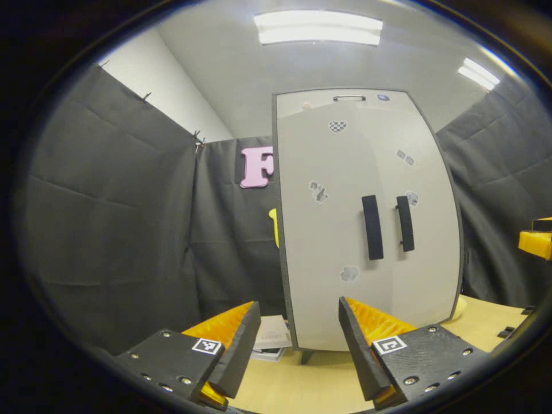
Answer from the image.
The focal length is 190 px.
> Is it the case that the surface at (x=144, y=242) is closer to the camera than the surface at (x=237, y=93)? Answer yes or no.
yes
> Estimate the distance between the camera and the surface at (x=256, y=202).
109.4 centimetres
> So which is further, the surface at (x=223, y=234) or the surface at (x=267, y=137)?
the surface at (x=267, y=137)
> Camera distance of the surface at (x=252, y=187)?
114.4 centimetres
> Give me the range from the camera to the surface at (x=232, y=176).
118.7 centimetres
